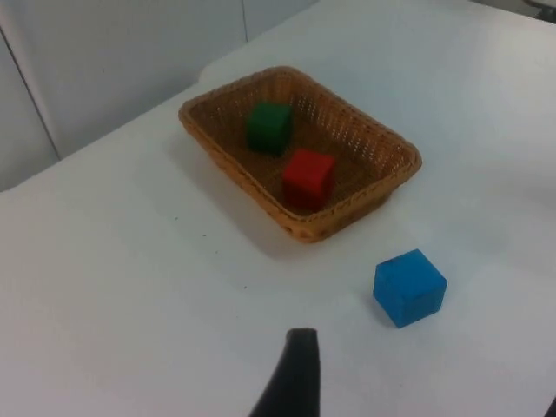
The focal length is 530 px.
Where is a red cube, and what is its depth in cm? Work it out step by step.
Position in the image: (307, 178)
Edge pixels: (301, 207), (314, 152)
Size in pixels = sqrt((314 - 301)^2 + (207 - 152)^2) = 57 px
Physical size ≈ 6.8 cm
Depth = focal length * physical size / size in pixels = 530 * 6.8 / 57 = 63.2 cm
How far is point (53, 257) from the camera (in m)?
0.628
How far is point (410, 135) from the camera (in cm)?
75.9
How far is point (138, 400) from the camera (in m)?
0.496
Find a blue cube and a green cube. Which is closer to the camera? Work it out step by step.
Blue cube: at (410, 287), depth ≈ 51.1 cm
Green cube: at (269, 123), depth ≈ 68.9 cm
Comparison: 51.1 < 68.9
Closer to the camera: blue cube
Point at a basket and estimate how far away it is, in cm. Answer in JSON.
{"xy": [377, 161], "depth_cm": 67.8}
